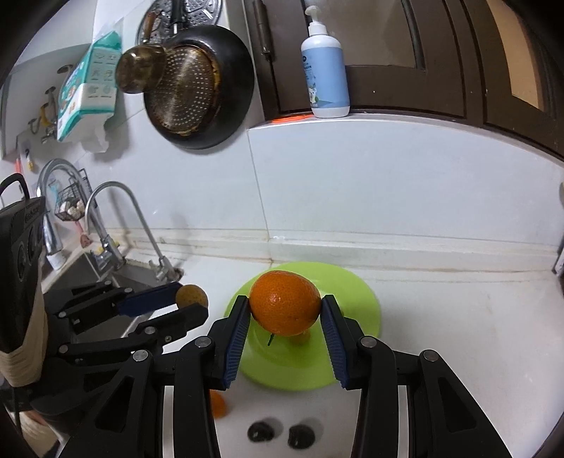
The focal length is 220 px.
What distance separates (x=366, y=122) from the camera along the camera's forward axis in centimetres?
24.4

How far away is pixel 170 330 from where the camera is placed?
11.0 centimetres

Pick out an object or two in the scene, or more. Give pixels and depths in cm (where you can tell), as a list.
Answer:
- lime-green round plate (356, 314)
- white countertop (458, 317): 23.4 cm
- large orange (284, 307): 10.3 cm

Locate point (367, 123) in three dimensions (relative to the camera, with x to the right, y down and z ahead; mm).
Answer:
(111, -160, 245)

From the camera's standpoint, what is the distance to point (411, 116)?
0.833ft

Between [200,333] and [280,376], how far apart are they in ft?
0.48

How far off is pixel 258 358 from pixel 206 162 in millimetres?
323

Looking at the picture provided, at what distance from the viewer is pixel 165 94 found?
0.798ft

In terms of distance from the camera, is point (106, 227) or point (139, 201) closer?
point (139, 201)

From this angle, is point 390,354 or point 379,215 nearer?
point 390,354

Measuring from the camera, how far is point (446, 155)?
22.7 cm

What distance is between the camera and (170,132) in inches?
11.45

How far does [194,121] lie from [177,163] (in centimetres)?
12.8

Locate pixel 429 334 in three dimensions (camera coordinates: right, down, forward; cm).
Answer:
(19.7, 12.7, 23.0)

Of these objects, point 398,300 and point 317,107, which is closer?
point 317,107

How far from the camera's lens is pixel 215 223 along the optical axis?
42.7cm

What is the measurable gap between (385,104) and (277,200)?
245 millimetres

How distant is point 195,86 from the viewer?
0.23 metres
